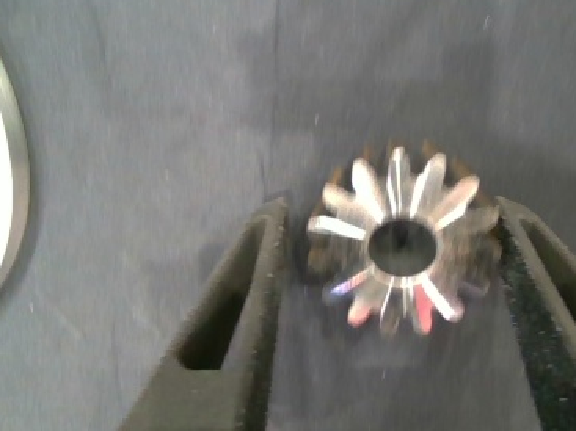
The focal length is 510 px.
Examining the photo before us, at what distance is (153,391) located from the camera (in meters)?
0.072

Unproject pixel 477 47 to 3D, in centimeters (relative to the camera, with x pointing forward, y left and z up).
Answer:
(11.7, -4.5, 4.0)

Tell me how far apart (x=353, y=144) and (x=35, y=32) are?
3.28 inches

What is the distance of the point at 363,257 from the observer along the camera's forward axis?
0.111 m

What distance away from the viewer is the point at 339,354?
14.7cm

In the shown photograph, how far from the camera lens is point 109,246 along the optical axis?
0.148 metres

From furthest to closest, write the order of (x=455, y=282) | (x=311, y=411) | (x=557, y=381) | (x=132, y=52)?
(x=311, y=411) → (x=132, y=52) → (x=455, y=282) → (x=557, y=381)

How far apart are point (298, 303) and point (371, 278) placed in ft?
0.124

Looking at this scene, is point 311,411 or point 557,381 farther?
point 311,411

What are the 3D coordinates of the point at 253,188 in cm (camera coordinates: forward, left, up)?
(13.6, 0.9, 0.7)

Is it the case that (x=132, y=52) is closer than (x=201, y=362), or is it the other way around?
(x=201, y=362)

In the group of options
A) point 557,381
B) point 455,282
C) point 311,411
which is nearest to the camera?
point 557,381

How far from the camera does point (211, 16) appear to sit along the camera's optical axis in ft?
0.413

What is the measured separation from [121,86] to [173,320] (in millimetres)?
66

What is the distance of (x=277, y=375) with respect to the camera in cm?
15.2

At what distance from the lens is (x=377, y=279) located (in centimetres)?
11.1

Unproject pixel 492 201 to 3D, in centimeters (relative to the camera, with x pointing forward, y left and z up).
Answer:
(12.4, -5.1, 0.4)

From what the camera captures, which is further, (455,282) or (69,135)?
(69,135)

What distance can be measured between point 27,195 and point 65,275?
25 millimetres

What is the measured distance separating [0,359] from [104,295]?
0.044m

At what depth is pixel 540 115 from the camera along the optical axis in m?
0.119

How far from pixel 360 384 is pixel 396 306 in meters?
0.048

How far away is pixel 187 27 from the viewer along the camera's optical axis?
0.419ft
